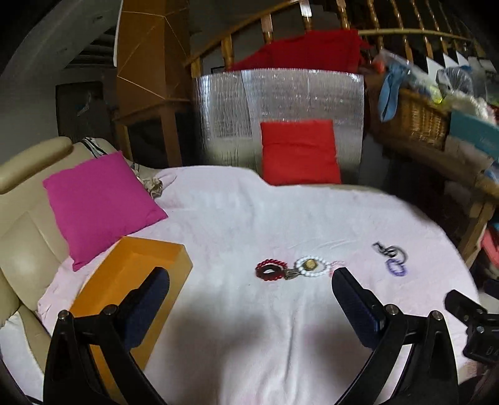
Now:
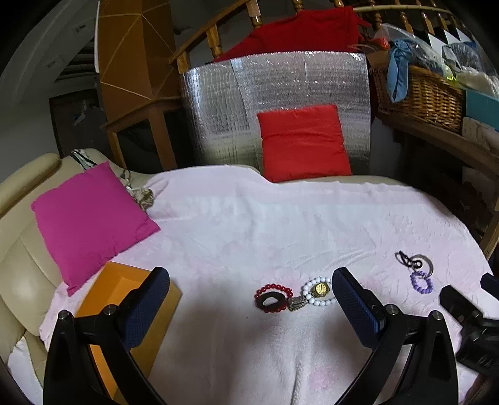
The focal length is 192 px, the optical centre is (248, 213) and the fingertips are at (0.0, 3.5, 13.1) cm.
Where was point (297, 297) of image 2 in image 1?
[291, 269]
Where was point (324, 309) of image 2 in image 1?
[314, 279]
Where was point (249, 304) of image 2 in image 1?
[251, 274]
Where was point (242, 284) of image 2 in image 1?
[245, 258]
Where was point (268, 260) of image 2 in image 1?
[267, 242]
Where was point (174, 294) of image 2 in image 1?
[184, 268]
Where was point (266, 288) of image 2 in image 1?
[265, 262]
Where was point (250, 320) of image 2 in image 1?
[252, 286]
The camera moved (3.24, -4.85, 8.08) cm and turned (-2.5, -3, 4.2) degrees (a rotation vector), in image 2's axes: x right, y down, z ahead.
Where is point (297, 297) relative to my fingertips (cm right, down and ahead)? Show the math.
In image 1: (291, 269)
Lens distortion: too large to triangulate
Depth by eye ≈ 28.9 cm
Right of the camera ≈ 8.1 cm
Down from the camera ≈ 13.8 cm
From the fingertips = (right, down, depth) − fingertips = (8.1, 13.8, 28.9) − (0.0, 3.5, 13.1) = (8.1, 10.3, 15.8) cm
Between the fingers? no
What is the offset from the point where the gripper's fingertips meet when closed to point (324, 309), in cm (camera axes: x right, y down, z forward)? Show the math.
In image 1: (314, 279)
Lens distortion: too large to triangulate
Depth by eye ≈ 26.0 cm
Right of the camera ≈ 12.0 cm
Down from the camera ≈ 15.1 cm
From the fingertips = (right, down, depth) − fingertips = (12.0, 15.1, 26.0) − (0.0, 3.5, 13.1) = (12.0, 11.6, 12.9) cm
Between the fingers? no
